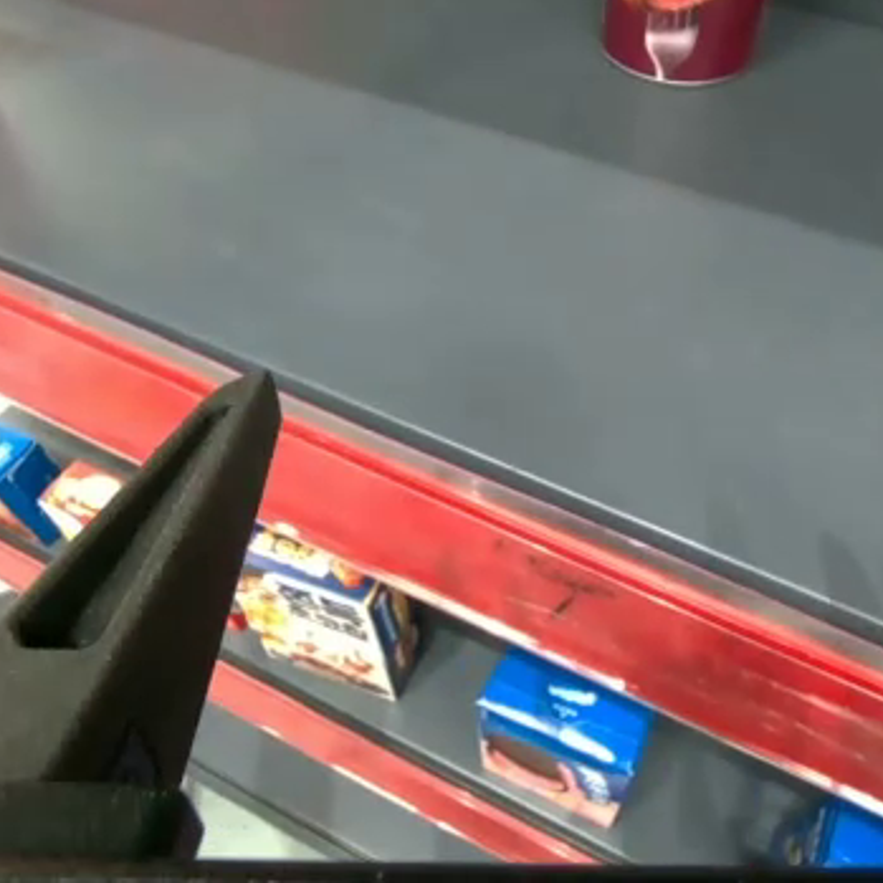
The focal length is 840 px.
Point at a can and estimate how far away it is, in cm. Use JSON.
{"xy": [684, 18], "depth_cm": 32.8}
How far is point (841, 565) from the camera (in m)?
0.22
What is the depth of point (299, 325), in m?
0.25
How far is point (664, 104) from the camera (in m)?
0.33
